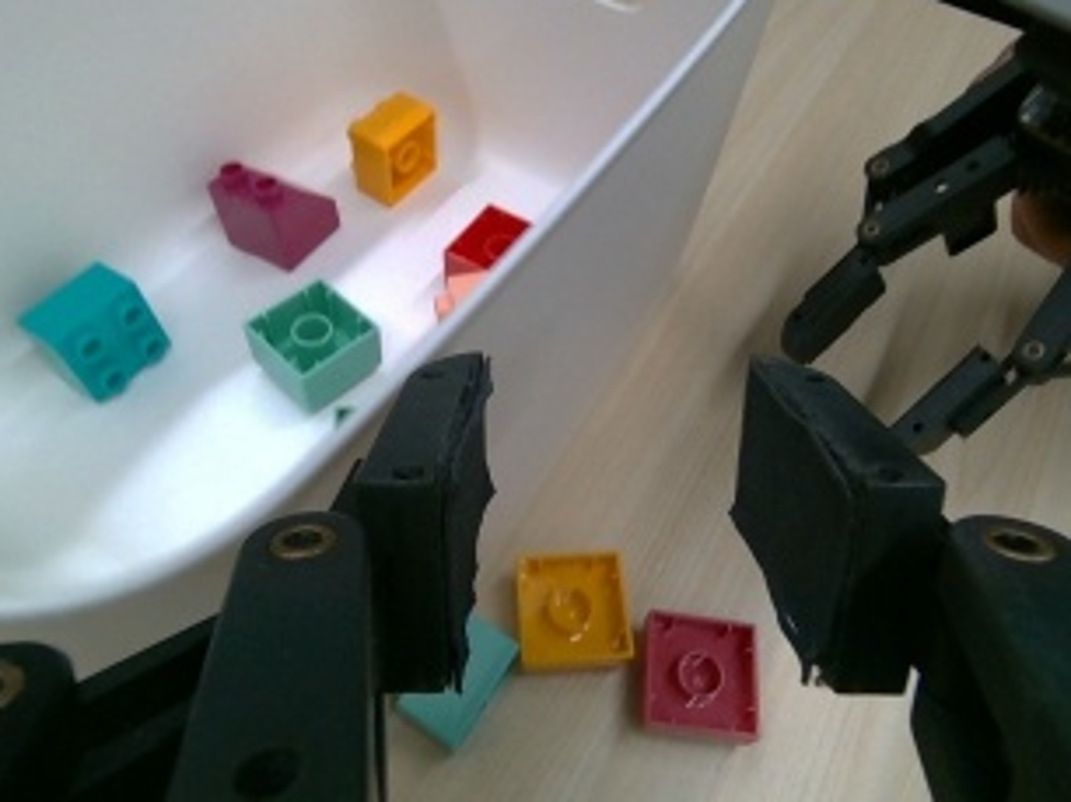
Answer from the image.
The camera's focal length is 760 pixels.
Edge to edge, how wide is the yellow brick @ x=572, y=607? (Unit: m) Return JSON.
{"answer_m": 0.03}
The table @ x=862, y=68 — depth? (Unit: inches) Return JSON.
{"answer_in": 16}
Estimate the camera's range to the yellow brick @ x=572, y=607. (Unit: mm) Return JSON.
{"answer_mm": 225}
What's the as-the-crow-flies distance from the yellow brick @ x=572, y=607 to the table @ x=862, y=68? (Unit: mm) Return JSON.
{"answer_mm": 351}
